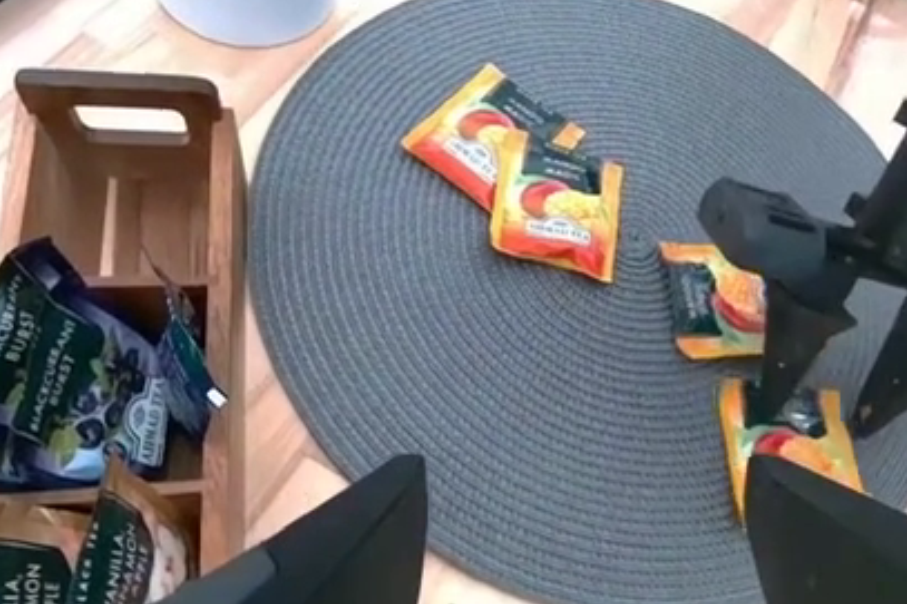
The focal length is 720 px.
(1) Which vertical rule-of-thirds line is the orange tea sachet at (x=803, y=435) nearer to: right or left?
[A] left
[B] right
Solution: B
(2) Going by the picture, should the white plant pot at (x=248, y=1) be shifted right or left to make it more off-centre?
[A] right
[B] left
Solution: B
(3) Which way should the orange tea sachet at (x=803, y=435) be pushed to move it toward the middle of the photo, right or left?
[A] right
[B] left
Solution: B
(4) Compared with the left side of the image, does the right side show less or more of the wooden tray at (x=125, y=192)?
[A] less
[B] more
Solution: A
